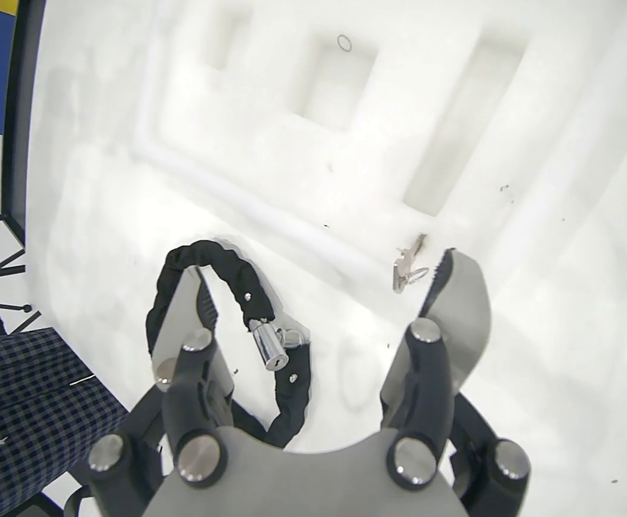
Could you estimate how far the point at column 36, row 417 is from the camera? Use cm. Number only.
57.5

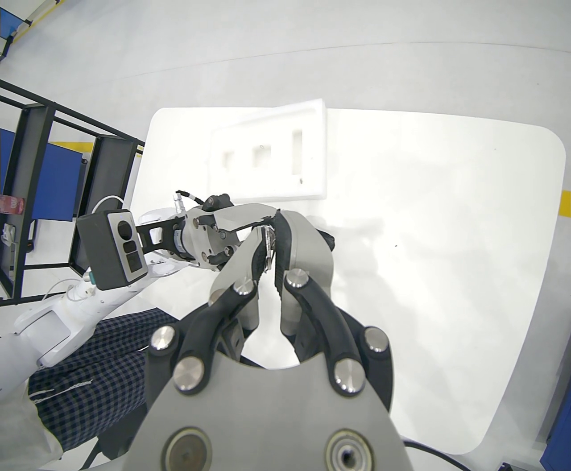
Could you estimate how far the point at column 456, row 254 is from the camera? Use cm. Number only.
35.9

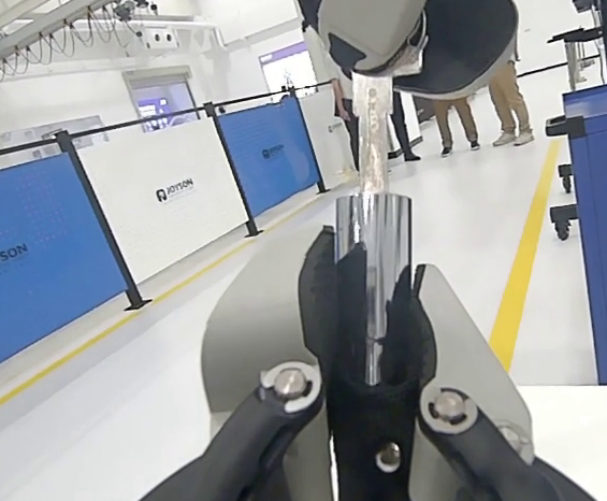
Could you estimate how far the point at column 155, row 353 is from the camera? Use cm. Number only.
275.2

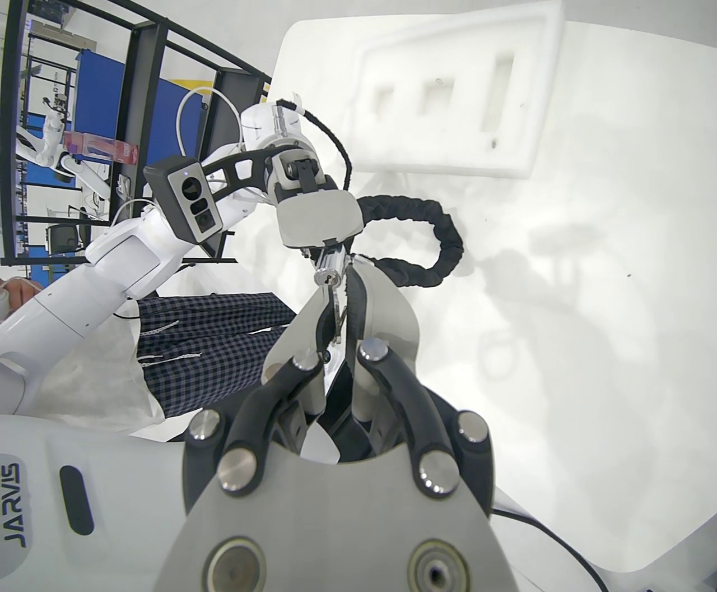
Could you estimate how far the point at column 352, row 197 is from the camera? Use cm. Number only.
19.9

